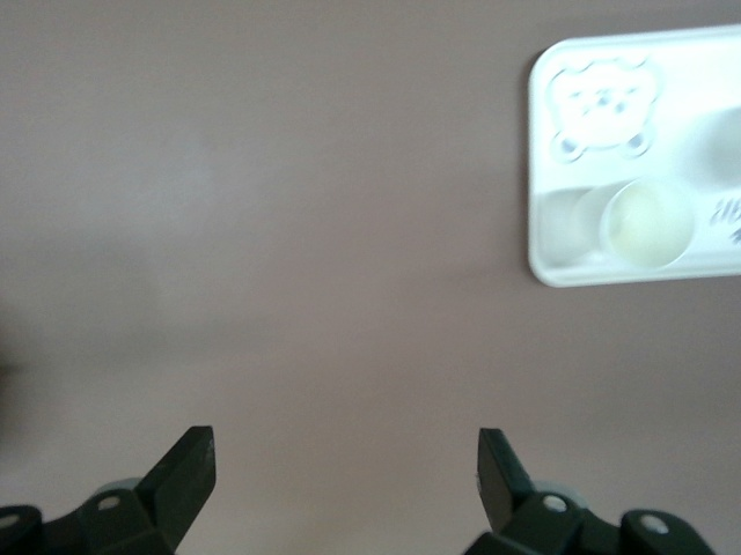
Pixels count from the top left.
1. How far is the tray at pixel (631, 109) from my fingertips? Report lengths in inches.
16.3 inches
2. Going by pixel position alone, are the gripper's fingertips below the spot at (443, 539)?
no
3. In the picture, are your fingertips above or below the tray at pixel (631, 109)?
below
